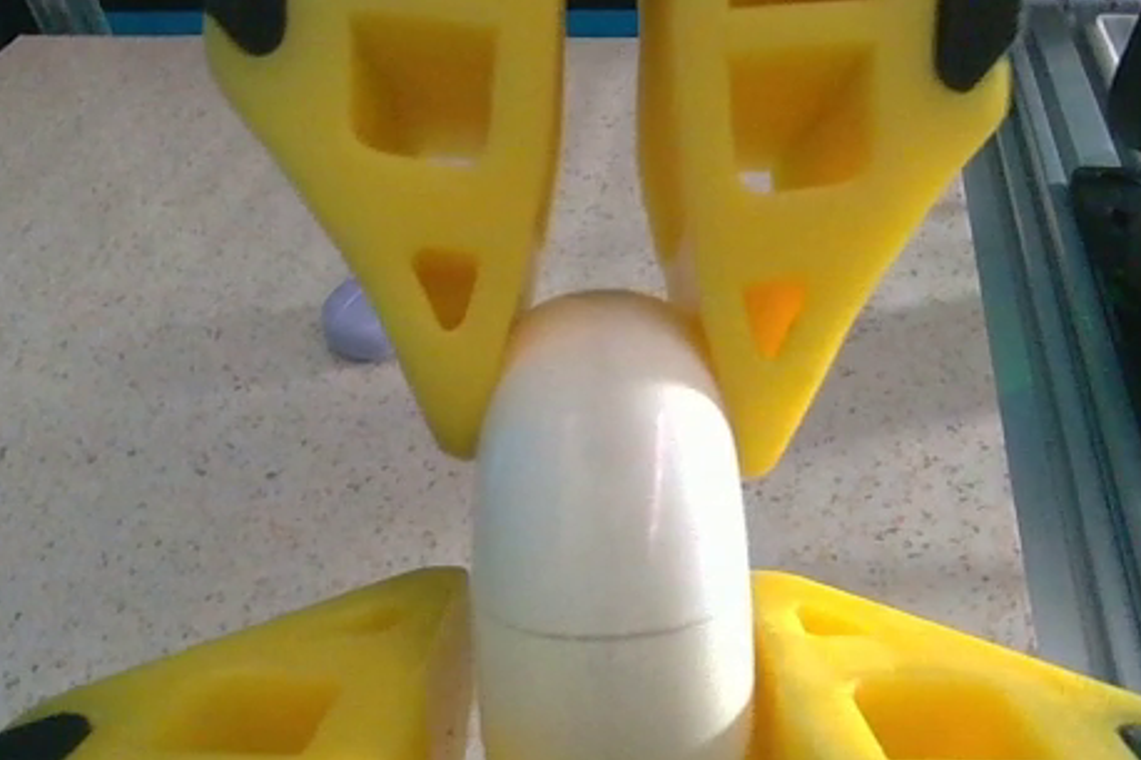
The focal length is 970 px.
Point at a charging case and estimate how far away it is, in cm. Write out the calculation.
Location: (611, 541)
Opposite edges: (469, 586), (748, 573)
Size in the image = √((748 - 469)² + (586 - 573)²) = 279 px
Real size ≈ 2.0 cm
Depth = focal length × real size / size in the image = 970 × 2.0 / 279 = 7.0 cm
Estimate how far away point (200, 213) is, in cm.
55.3
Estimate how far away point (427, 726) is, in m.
0.066
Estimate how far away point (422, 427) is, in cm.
41.0
